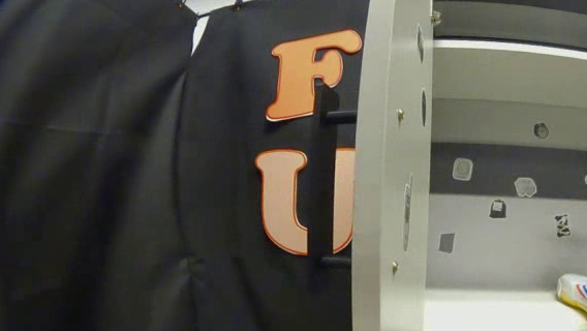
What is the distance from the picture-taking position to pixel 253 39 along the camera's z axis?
98.5 centimetres

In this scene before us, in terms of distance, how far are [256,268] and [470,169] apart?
0.619 metres

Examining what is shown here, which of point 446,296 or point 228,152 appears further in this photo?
point 228,152

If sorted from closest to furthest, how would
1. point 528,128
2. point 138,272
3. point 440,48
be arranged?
1. point 440,48
2. point 528,128
3. point 138,272

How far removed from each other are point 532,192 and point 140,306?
0.972 m

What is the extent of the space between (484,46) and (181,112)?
0.882 meters

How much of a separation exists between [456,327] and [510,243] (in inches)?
9.75

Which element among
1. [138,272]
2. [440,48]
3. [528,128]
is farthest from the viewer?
[138,272]

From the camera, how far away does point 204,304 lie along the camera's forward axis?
896 mm

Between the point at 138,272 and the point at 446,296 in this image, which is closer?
the point at 446,296

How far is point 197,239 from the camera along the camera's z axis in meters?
0.924

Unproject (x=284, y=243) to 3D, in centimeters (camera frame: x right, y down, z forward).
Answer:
(-2.8, 22.1, 82.4)

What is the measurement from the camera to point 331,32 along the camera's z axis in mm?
893

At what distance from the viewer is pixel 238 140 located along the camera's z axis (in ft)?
3.014

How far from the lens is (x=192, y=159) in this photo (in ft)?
3.144

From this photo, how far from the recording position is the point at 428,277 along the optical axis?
537mm

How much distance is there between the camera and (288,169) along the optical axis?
2.710ft

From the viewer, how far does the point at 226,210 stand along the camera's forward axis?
2.989 feet

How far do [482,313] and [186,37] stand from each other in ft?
3.952

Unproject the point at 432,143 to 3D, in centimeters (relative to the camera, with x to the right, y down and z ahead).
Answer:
(24.2, -5.0, 54.8)

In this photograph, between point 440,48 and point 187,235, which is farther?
point 187,235

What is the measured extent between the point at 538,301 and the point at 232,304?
809 millimetres

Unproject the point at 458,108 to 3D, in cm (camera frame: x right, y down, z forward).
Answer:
(28.6, -12.8, 53.6)
